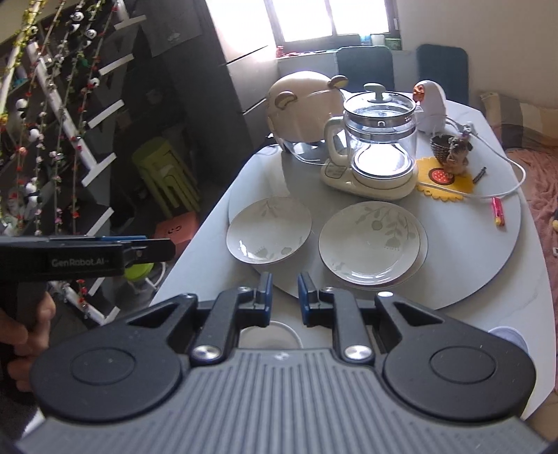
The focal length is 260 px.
Q: Is the point at (444, 82) more in the foreground than the grey turntable at (488, 251)? True or false?
A: false
Q: Tell me the distance from the camera to the point at (162, 230). Report lengths in mm. Tell me briefly.
A: Estimated at 1690 mm.
Q: between the figurine at (458, 158) and the point at (336, 73) which is further from camera
Tell me briefly.
A: It would be the point at (336, 73).
Q: Not the pixel distance, the real one: how far is the red pen at (497, 215) from the cream bear-eared helmet at (303, 105)? Report lengths in mm. Tell me briefly.
A: I get 527 mm.
Q: Of the two, the point at (456, 66) and the cream bear-eared helmet at (303, 105), which one is farther back? Tell me briefly.
A: It's the point at (456, 66).
Q: For this image, is the camera closer to the point at (174, 225) or not, when compared with the red pen at (497, 215)? True or false?
A: false
Q: Is the single white leaf-patterned plate at (268, 233) more remote from the camera than the point at (105, 179)? True or false?
A: false
